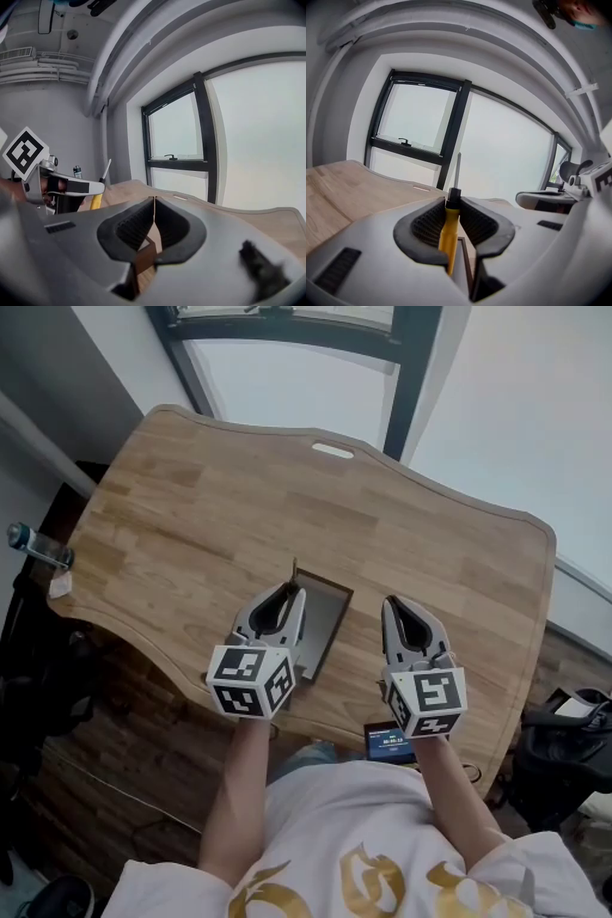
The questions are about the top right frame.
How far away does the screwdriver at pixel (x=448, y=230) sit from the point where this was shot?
8.9 centimeters
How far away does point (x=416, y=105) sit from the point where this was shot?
85.3 centimeters
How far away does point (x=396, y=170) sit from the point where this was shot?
87.7 centimeters
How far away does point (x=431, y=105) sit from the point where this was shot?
87.9 centimeters
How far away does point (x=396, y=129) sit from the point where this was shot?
84.8 centimeters
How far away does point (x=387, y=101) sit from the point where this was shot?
77.5 centimeters
